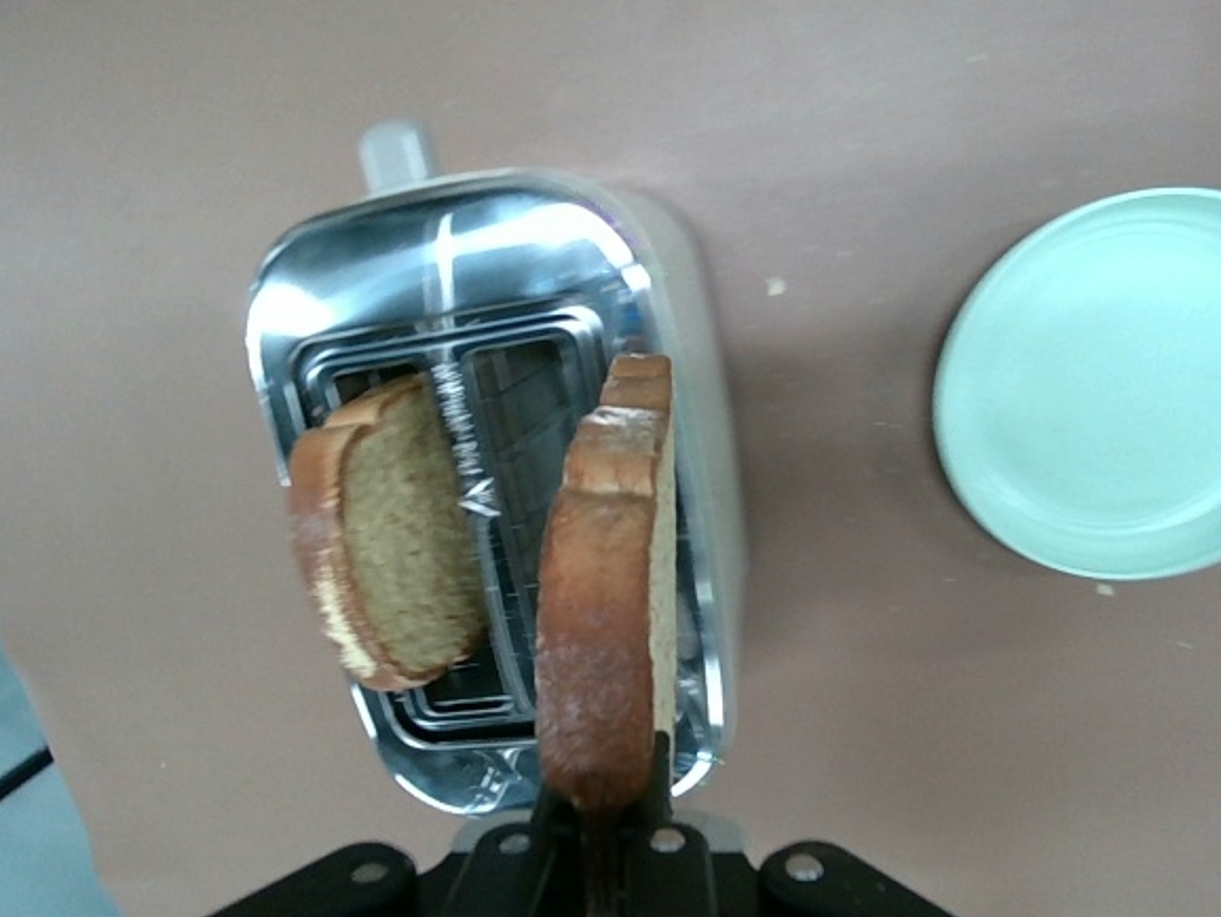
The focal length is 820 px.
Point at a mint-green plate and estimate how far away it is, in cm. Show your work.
Pixel: (1131, 406)
Endpoints: (1132, 193), (1132, 577)
Size in pixels = 577 − 193 = 384 px
Physical size ≈ 19.9 cm
Depth = focal length × physical size ÷ size in pixels = 820 × 19.9 ÷ 384 = 42.5 cm
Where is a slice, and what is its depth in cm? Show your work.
Pixel: (385, 552)
Endpoints: (351, 402), (414, 685)
Size in pixels = √((414 − 351)² + (685 − 402)²) = 290 px
Physical size ≈ 10.1 cm
Depth = focal length × physical size ÷ size in pixels = 820 × 10.1 ÷ 290 = 28.6 cm
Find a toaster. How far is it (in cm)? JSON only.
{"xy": [501, 284], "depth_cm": 26.7}
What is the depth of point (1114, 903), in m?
0.518
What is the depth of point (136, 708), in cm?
57.3
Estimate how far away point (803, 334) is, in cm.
44.1
